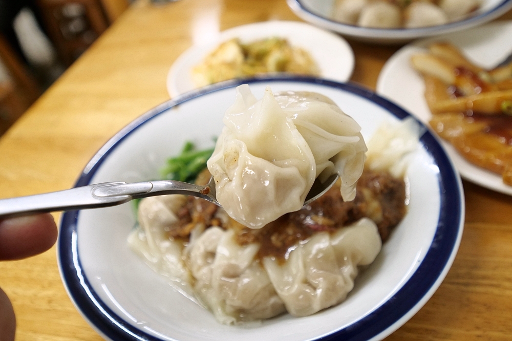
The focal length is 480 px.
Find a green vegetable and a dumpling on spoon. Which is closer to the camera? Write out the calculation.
Green vegetable: at (184, 166), depth ≈ 26.7 cm
Dumpling on spoon: at (282, 153), depth ≈ 19.6 cm
Comparison: 19.6 < 26.7
Answer: dumpling on spoon
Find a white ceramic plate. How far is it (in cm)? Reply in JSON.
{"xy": [293, 32], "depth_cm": 41.3}
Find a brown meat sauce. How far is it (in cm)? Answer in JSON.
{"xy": [310, 217], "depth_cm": 22.1}
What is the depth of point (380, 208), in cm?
22.4
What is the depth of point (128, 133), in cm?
25.3
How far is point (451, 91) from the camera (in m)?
0.304
